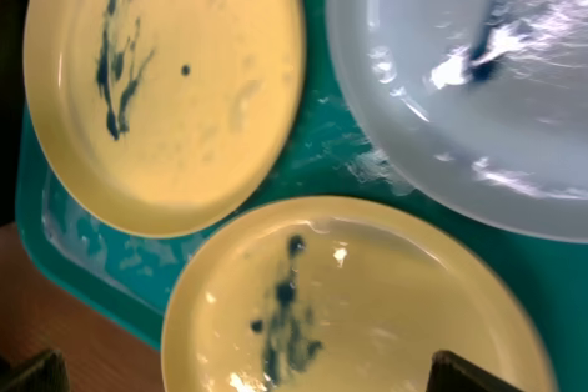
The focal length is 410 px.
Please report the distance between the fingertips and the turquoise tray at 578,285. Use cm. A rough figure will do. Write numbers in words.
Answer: Sixteen centimetres.
